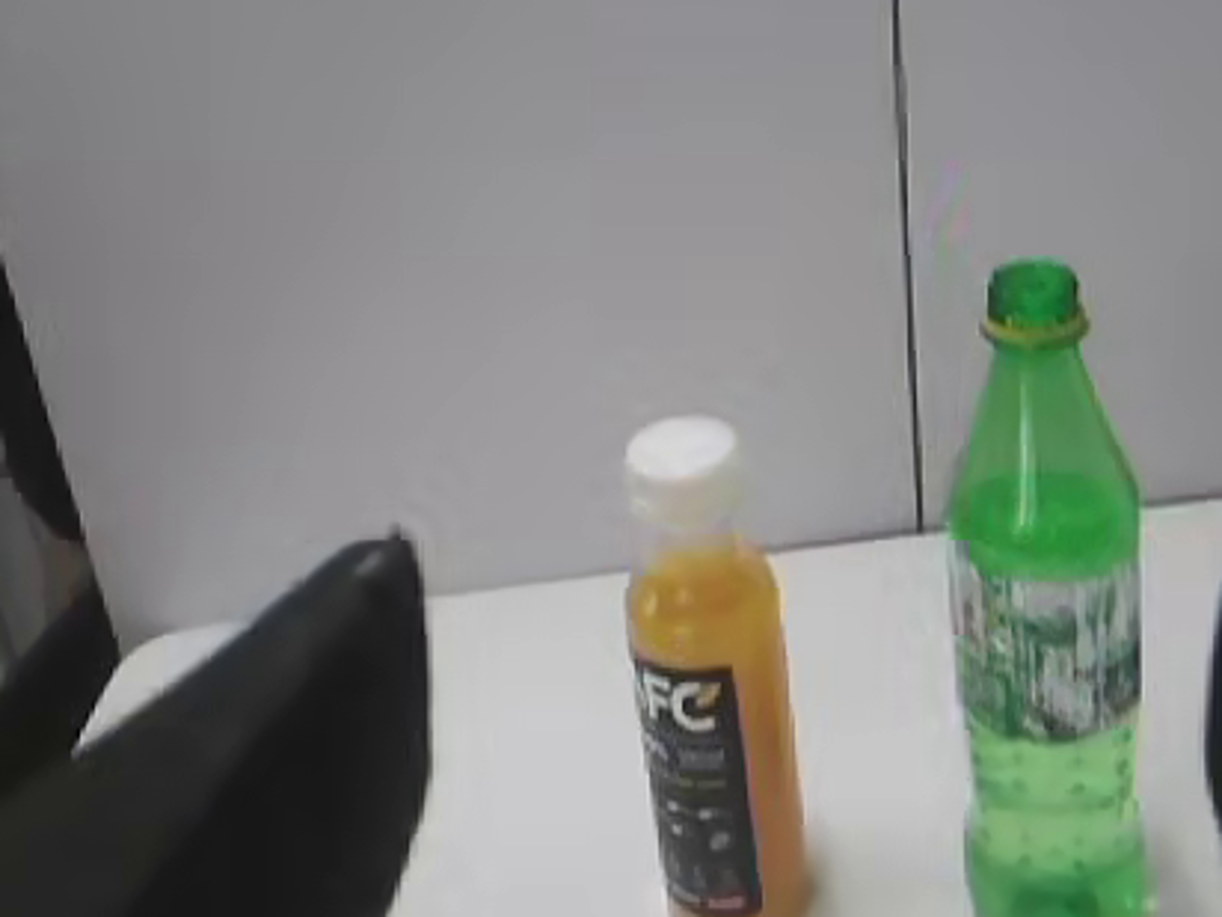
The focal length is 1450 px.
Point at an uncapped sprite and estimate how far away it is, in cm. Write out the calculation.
Pixel: (1042, 633)
Edges: (949, 616), (1139, 610)
Apparent span = √((1139 − 949)² + (616 − 610)²) = 190 px
Physical span ≈ 6.0 cm
Depth = focal length × physical span / apparent span = 1450 × 6.0 / 190 = 45.8 cm
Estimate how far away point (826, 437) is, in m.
0.732
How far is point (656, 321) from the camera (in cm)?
70.0
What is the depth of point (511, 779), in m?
0.593
